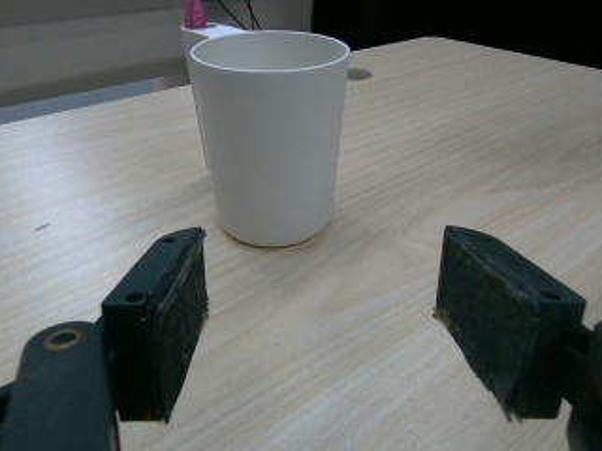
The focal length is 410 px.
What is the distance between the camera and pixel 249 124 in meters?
0.180

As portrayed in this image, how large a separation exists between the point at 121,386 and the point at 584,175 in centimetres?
32.9

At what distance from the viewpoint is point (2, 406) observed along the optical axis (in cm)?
6.0

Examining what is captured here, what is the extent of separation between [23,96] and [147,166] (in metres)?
1.374

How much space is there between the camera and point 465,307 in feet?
0.293

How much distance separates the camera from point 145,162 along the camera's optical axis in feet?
1.008

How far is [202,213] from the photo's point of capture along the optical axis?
0.252 metres

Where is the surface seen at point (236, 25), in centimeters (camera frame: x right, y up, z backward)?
(-25.4, 78.3, -157.7)

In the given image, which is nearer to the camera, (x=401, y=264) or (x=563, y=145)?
(x=401, y=264)

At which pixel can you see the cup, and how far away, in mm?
(271, 132), 181 mm

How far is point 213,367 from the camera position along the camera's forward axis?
164 millimetres

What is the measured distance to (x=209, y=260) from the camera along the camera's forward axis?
21.7 centimetres

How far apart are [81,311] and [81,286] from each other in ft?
0.059

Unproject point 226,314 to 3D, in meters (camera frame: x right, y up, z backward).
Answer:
(-0.034, -0.041, -0.186)

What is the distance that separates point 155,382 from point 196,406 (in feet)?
0.301

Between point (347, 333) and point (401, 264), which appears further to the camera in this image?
point (401, 264)

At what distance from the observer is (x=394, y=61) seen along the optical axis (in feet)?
1.768

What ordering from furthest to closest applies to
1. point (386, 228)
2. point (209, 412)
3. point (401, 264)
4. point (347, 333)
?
point (386, 228) → point (401, 264) → point (347, 333) → point (209, 412)
